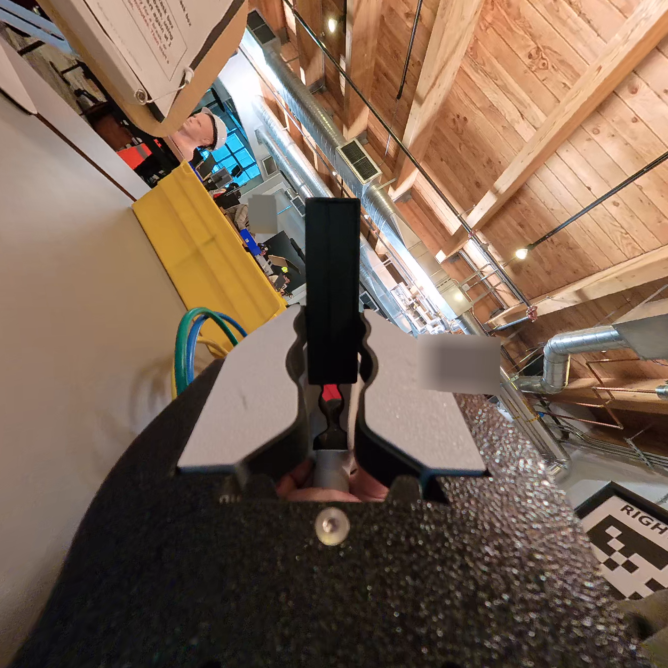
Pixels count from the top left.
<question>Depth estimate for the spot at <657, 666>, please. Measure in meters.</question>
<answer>0.20 meters.</answer>
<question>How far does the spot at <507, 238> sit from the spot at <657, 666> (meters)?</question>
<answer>3.98 meters.</answer>
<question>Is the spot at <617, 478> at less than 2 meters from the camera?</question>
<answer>No.</answer>
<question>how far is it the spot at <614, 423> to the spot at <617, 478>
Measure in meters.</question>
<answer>0.70 meters.</answer>
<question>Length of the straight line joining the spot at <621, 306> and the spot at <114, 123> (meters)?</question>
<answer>5.91 meters.</answer>
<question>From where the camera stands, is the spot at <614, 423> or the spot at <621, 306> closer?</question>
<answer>The spot at <621, 306>.</answer>
